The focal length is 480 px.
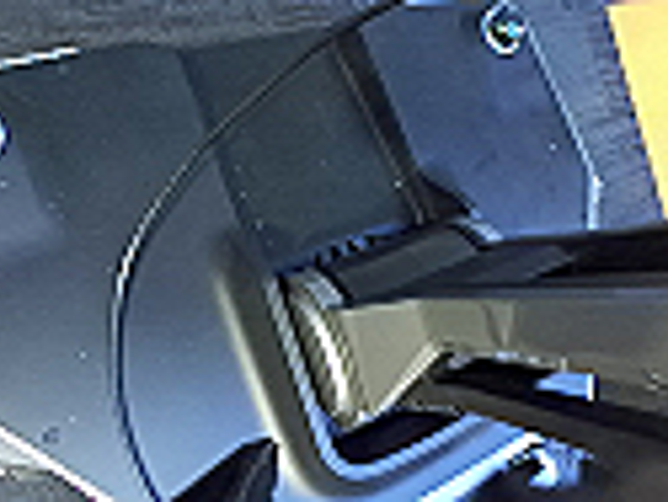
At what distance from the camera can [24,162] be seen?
371 millimetres

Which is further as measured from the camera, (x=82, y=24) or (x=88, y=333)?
(x=82, y=24)

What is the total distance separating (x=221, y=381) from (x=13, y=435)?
0.15 m

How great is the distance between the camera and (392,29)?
0.53 metres

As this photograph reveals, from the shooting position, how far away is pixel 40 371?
1.131 ft

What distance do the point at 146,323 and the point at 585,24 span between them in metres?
1.13

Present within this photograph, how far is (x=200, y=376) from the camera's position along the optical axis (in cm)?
37.8

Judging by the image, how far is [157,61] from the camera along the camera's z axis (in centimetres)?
42.7

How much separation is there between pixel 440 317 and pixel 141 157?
292 millimetres

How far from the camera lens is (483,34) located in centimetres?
56.0

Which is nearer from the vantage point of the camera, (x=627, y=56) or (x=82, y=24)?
(x=82, y=24)

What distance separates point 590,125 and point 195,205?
3.020ft

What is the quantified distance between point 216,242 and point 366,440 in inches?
8.47

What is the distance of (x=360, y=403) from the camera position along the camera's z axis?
32.7 centimetres

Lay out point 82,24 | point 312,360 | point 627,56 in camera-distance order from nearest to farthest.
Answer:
point 312,360, point 82,24, point 627,56

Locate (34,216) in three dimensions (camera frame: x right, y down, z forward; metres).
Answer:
(-0.228, -0.026, 0.366)

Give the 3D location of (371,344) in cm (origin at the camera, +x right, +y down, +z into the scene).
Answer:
(2.4, 5.9, 30.2)

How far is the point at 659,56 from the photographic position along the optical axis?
3.702 feet

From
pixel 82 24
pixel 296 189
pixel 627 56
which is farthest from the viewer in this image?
pixel 627 56

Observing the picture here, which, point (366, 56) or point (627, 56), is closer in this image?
point (366, 56)

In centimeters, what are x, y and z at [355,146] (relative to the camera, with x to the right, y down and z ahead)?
(2.3, -11.0, 51.1)

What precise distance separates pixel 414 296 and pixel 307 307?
11.1cm

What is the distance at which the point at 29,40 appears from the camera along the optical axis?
62.3 cm
